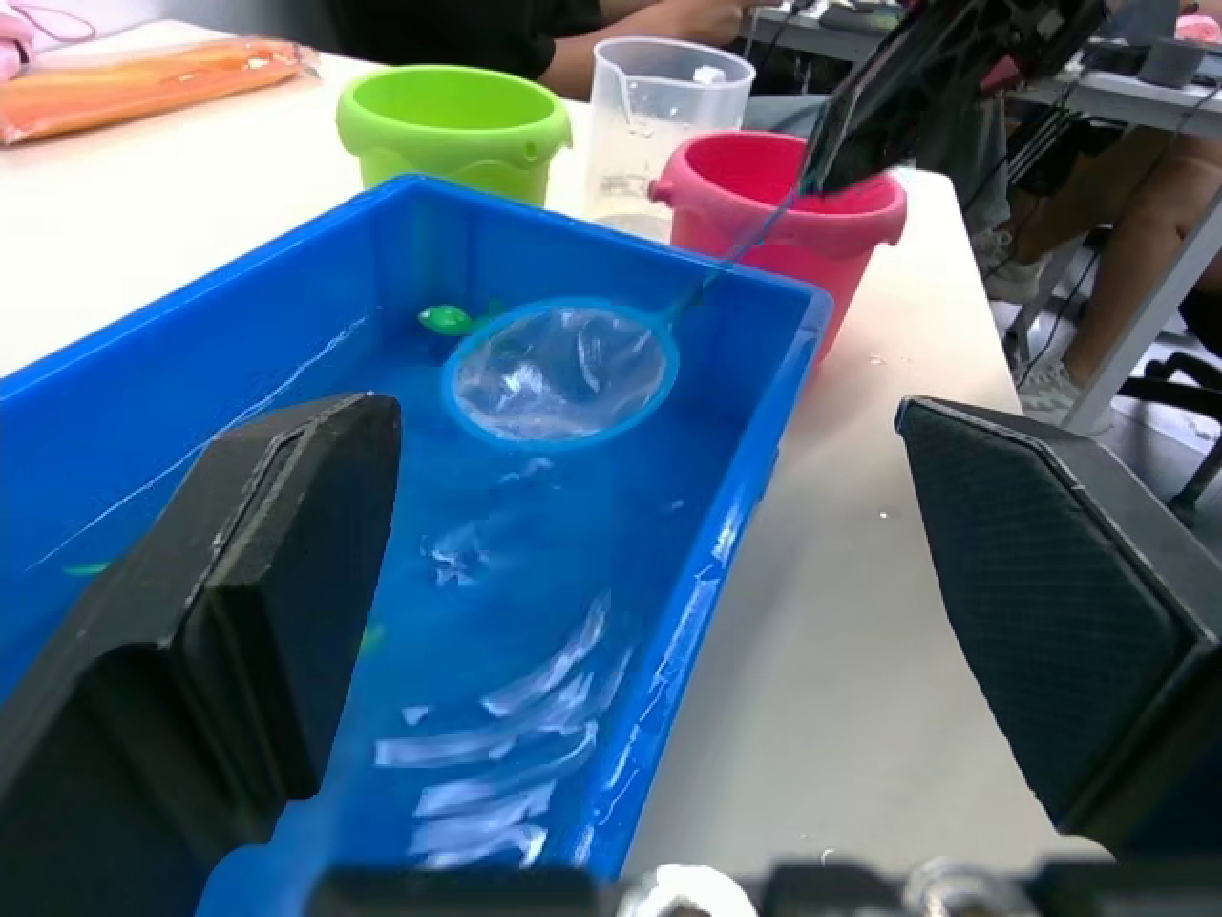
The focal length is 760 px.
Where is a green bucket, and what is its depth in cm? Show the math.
Location: (401, 134)
Endpoints: (336, 118), (570, 144)
Size in pixels = sqrt((570 - 336)^2 + (144 - 118)^2) = 235 px
Physical size ≈ 11.9 cm
Distance = focal length * physical size / size in pixels = 760 * 11.9 / 235 = 38.5 cm
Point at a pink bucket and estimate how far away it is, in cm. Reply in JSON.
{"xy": [821, 256], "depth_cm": 32.4}
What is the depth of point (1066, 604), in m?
0.066
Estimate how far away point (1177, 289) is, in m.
1.039
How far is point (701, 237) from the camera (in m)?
0.320
